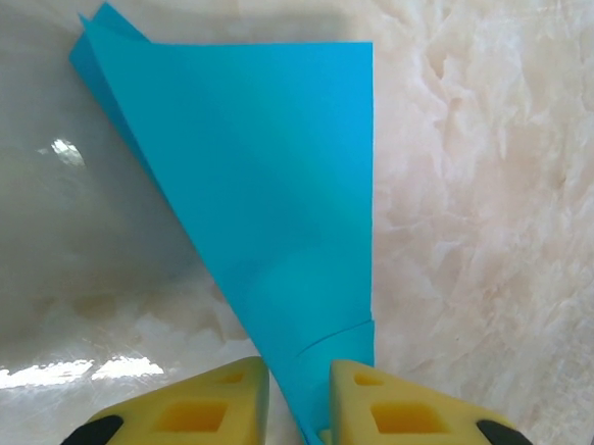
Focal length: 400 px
1. Given pixel column 445, row 182 and pixel column 48, row 259, return the one farther from the camera.
(A) pixel column 445, row 182
(B) pixel column 48, row 259
(A)
2. Camera-wise, pixel column 244, row 334 or pixel column 55, row 219, which is closer?
(A) pixel column 244, row 334
(B) pixel column 55, row 219
(B)
3. Which sits closer to the camera, pixel column 373, row 124 or pixel column 448, row 419, in this frame?
(A) pixel column 373, row 124
(B) pixel column 448, row 419
(B)
